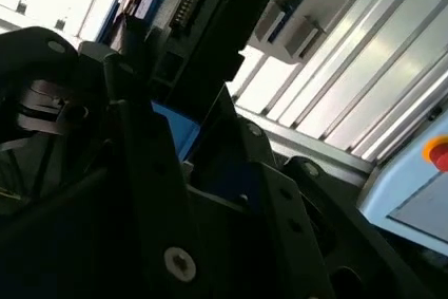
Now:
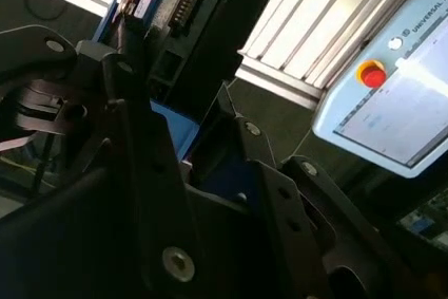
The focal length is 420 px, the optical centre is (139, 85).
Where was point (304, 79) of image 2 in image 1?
[349, 151]
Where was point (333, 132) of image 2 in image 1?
[387, 217]
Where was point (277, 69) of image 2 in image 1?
[316, 139]
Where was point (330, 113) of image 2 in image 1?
[384, 195]
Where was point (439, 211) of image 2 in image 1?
out of view
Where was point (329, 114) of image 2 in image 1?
[383, 196]
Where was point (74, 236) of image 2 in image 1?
on the gripper
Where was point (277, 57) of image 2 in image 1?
[317, 126]
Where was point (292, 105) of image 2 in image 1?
hidden
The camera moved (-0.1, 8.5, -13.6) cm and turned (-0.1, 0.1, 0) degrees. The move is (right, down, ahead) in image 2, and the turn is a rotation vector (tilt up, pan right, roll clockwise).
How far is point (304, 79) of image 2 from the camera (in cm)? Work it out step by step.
In image 1: (349, 151)
Lens distortion: small
With the camera's turn undone = (349, 151) rotated by (0.1, -0.1, 0) degrees = (348, 150)
Disparity in y = 150 − 79 = 71 px
Pixels from centre = 150 − 85 = 65 px
Depth = (focal length × move down − pixels from centre × move ahead) / disparity = (420 × 8.5 − 65 × (-13.6)) / 71 = (3570 − (-884)) / 71 = 4454 / 71 = 62.7 cm
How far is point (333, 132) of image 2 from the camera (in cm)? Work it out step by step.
In image 1: (387, 217)
Lens distortion: small
With the camera's turn undone = (387, 217) rotated by (0.1, -0.1, 0) degrees = (386, 216)
Disparity in y = 216 − 132 = 84 px
Pixels from centre = 216 − 85 = 131 px
Depth = (focal length × move down − pixels from centre × move ahead) / disparity = (420 × 8.5 − 131 × (-13.6)) / 84 = (3570 − (-1781.6)) / 84 = 5351.6 / 84 = 63.7 cm
